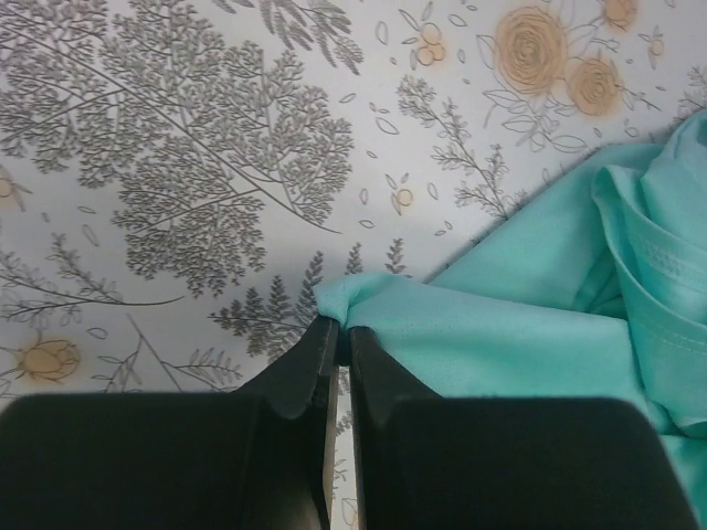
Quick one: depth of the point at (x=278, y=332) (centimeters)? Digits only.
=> 19.1
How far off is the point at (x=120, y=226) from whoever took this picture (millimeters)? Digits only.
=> 168
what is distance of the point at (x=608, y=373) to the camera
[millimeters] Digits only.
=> 204
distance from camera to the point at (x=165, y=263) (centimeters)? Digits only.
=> 17.4
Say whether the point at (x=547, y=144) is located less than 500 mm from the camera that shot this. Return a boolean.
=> True
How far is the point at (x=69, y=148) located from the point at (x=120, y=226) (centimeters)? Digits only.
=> 3.3
